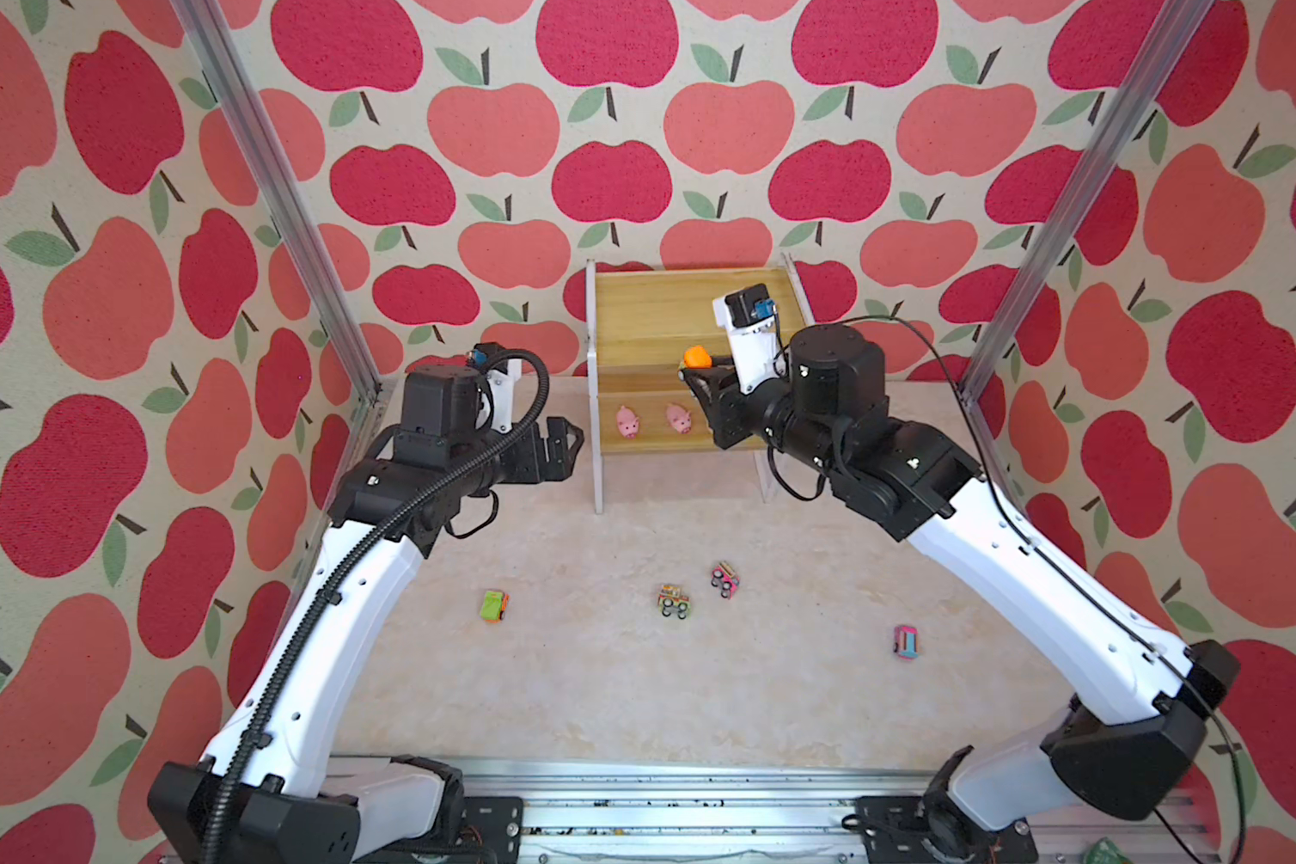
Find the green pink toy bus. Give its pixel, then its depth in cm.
(671, 602), 91.5 cm
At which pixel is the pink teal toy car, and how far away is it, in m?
(907, 644), 0.875 m
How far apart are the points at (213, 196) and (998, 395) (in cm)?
129.9
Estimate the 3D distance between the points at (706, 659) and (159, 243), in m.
0.86
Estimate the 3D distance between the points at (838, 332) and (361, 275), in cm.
88.9
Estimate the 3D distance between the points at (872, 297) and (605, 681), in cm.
79.1
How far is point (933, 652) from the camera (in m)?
0.90
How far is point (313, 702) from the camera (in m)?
0.41
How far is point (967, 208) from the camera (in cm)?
99.8
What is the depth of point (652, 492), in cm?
107.7
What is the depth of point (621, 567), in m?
0.99
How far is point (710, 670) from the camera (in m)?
0.89
